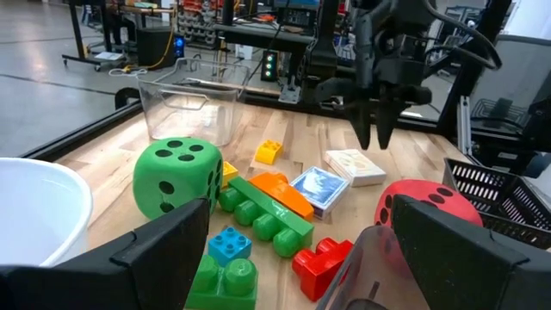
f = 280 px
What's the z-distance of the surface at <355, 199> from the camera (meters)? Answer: I'd estimate 0.418 m.
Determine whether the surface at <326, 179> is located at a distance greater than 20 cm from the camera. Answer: yes
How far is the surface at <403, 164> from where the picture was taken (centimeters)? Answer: The depth is 54.2 cm.
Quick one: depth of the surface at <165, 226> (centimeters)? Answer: Around 7.7 cm.
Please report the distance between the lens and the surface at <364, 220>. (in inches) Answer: It's roughly 14.8 in from the lens.
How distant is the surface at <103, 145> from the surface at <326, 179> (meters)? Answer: It comes to 0.367 m.
